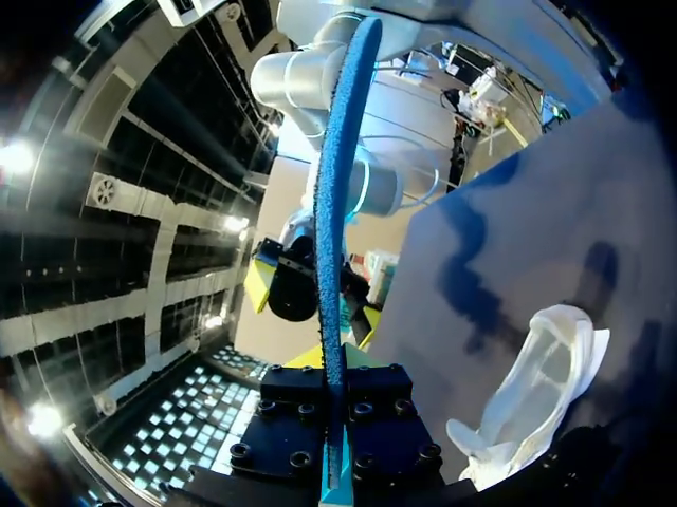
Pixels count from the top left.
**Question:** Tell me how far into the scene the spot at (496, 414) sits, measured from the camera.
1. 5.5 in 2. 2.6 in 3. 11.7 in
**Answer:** 1. 5.5 in

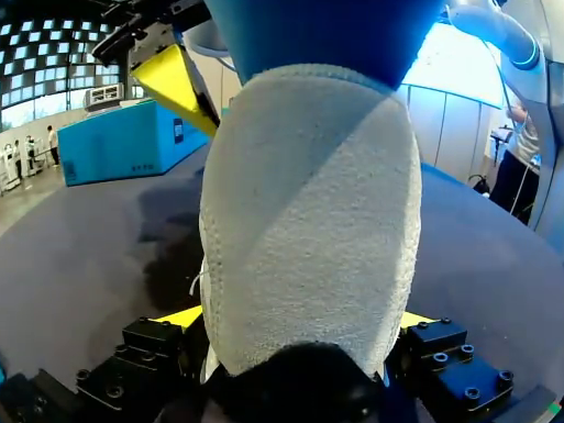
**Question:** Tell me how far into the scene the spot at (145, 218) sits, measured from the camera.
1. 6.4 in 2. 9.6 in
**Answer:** 2. 9.6 in

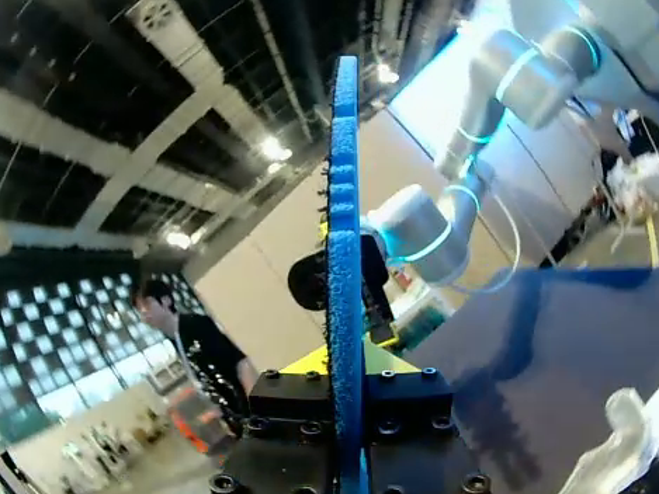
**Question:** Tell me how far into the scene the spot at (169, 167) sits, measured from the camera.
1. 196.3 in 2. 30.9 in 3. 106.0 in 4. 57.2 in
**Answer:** 1. 196.3 in

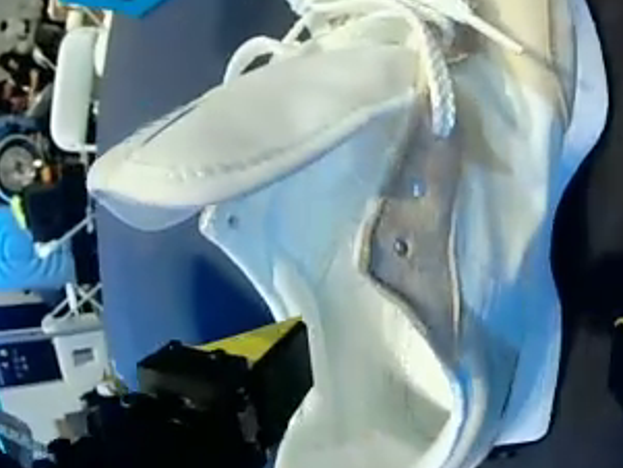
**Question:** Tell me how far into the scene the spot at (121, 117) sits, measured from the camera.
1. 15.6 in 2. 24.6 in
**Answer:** 2. 24.6 in

